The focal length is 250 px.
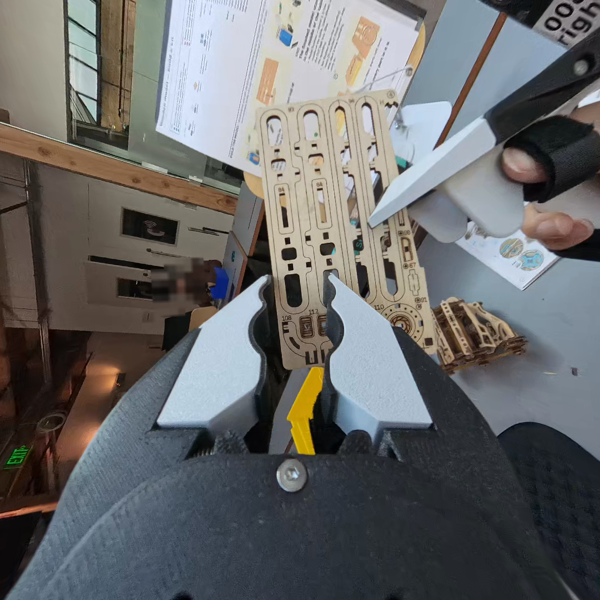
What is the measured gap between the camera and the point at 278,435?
3.292ft

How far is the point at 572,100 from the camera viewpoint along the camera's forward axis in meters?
0.12

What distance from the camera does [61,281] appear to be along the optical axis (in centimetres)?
401.8

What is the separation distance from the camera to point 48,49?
252.7cm

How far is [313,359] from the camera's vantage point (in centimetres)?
14.8

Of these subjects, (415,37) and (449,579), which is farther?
(415,37)

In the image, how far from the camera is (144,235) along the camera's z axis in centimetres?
414.5

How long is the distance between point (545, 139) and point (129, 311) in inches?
220.09

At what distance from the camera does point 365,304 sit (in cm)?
10.6

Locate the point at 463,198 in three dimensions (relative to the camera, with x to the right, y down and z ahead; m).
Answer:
(0.084, -0.052, 0.129)

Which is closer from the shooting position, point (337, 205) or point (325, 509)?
point (325, 509)

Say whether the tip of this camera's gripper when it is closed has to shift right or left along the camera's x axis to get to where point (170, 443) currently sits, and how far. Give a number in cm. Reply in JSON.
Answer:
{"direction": "left", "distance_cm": 3.0}

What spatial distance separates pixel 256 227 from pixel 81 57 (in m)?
3.63

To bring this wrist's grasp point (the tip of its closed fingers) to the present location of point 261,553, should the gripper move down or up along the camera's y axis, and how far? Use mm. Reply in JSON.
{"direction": "down", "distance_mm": 56}

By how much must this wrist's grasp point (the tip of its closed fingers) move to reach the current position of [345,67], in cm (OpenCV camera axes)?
(7.7, -37.2, 26.6)

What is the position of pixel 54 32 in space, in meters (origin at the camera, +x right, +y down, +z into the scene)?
(-2.429, -2.640, 2.488)

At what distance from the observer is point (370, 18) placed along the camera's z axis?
39.1cm

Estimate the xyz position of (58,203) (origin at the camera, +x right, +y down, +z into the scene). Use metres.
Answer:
(-3.404, -1.366, 3.554)

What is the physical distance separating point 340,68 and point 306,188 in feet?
1.36

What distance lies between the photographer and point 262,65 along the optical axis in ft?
1.35

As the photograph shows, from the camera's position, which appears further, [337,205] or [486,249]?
[486,249]

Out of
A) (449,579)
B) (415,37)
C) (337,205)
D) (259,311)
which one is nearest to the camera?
(449,579)

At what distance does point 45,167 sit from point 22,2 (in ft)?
5.23

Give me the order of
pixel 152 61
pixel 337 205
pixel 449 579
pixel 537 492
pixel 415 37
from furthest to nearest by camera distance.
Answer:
pixel 152 61
pixel 415 37
pixel 537 492
pixel 337 205
pixel 449 579

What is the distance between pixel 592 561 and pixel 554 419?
0.14 metres

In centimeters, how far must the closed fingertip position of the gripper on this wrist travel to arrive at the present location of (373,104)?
11.8

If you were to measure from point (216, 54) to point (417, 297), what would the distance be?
1.730 ft
